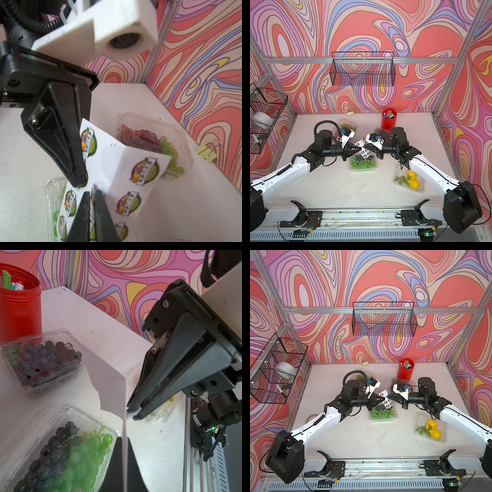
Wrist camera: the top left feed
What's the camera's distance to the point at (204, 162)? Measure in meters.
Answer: 0.517 meters, roughly.
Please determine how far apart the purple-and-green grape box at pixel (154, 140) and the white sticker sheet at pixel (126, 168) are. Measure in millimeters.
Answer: Straight line: 348 millimeters.
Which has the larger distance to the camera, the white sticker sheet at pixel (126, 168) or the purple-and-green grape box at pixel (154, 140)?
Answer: Probably the purple-and-green grape box.
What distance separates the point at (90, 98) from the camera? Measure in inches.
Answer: That's 5.3 inches.
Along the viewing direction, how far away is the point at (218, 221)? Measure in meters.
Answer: About 0.386 meters from the camera.
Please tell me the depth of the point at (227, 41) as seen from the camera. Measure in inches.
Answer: Looks like 20.6 inches.
